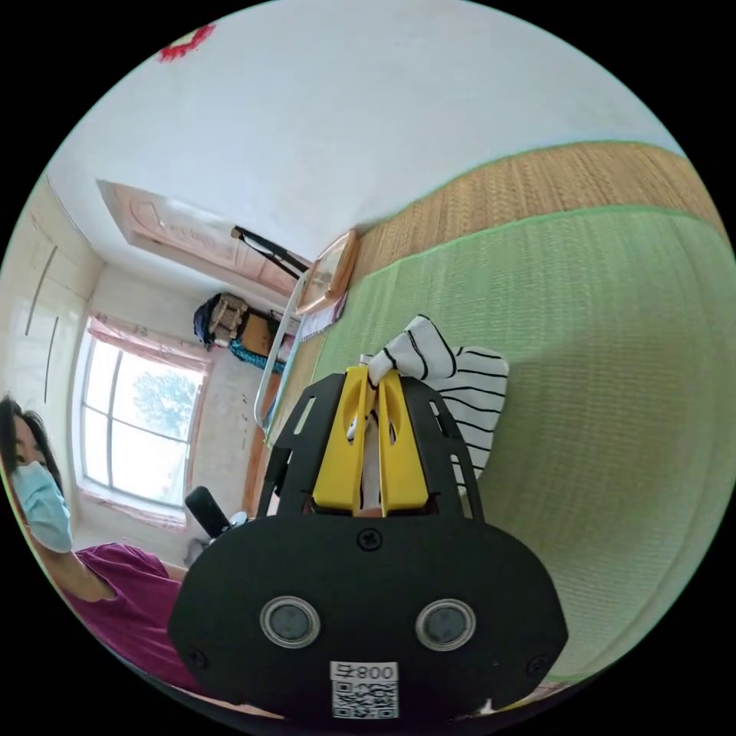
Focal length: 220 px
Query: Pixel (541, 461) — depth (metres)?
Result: 0.227 m
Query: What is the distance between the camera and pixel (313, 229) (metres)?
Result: 0.897 m
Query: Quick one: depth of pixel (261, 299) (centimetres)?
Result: 202.9 cm
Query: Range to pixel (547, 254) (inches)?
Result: 10.7 in
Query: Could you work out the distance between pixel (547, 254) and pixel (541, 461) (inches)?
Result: 13.7 in
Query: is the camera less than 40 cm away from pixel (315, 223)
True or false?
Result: false
